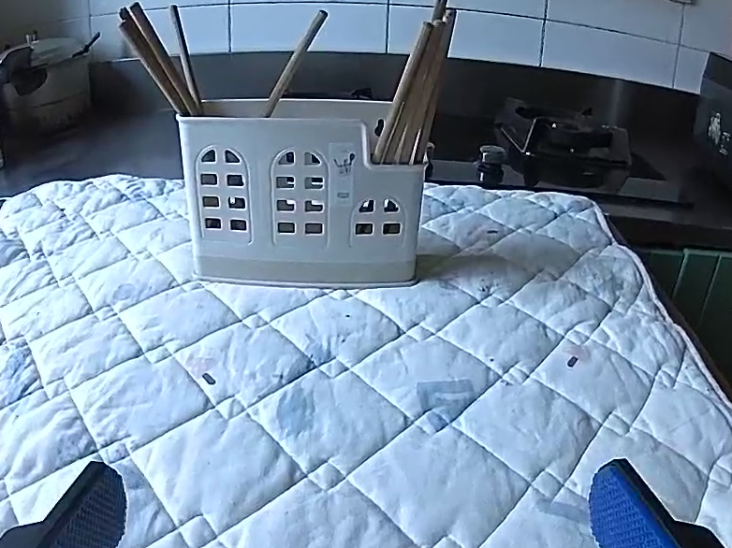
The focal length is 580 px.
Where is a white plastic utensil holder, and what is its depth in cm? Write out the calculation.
Position in the image: (289, 203)
Endpoints: (186, 193), (421, 193)
Span in the image = 421 − 186 = 235 px
True span ≈ 18.8 cm
Depth = focal length × true span ÷ span in the image = 580 × 18.8 ÷ 235 = 46.4 cm
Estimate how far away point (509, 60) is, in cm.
110.9
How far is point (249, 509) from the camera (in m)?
0.284
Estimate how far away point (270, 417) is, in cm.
34.4
